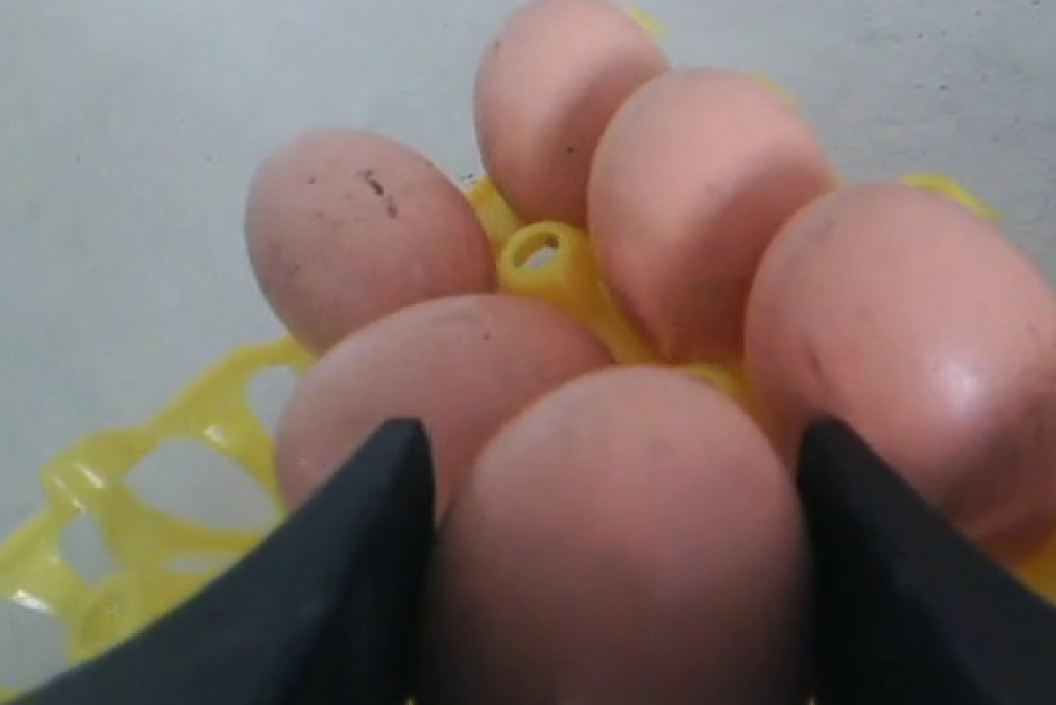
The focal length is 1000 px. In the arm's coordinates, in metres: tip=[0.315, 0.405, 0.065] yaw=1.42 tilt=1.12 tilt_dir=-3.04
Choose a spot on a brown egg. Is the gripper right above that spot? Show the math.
Brown egg: at (615, 562)
Spot straight below the gripper: (617, 490)
Offset right in the image ≈ 0.011 m
Offset up in the image ≈ -0.020 m
Image right, in the arm's axes = (cos(yaw), sin(yaw)) = (cos(1.42), sin(1.42)) = (0.150, 0.989)
Image up, in the arm's axes = (-sin(yaw), cos(yaw)) = (-0.989, 0.150)
Move = offset right × image right + offset up × image up = 0.011 × (0.150, 0.989) + (-0.020) × (-0.989, 0.150) = (0.021, 0.008) m
Target = tip + move = (0.315, 0.405) + (0.021, 0.008) = (0.336, 0.413) m
Distance to move = √(0.021² + 0.008²) = 0.022 m
Lined up (within 0.02 m)? 0.022 ≥ 0.02, so no
